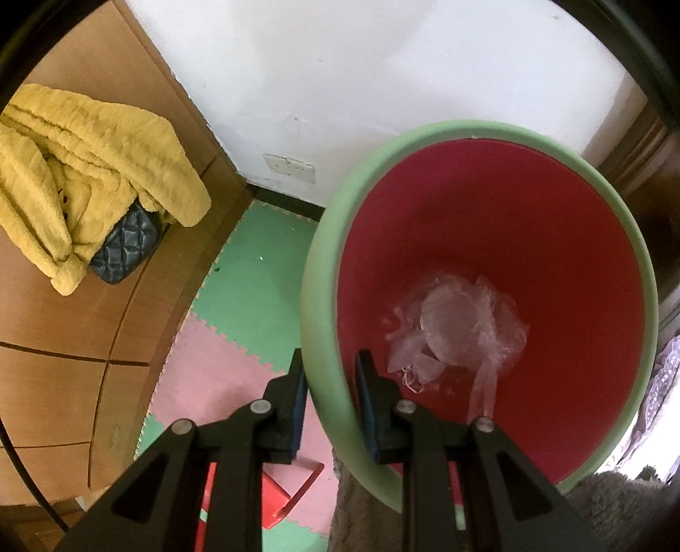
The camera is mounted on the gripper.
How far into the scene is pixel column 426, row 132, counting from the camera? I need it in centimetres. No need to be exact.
12 centimetres
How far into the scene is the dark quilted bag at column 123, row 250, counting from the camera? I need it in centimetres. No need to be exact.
48 centimetres
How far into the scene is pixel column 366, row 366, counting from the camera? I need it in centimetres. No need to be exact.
10 centimetres
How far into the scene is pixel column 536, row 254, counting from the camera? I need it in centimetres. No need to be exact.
17 centimetres
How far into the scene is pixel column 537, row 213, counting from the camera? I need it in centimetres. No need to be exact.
14 centimetres
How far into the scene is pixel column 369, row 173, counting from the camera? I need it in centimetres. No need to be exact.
12 centimetres
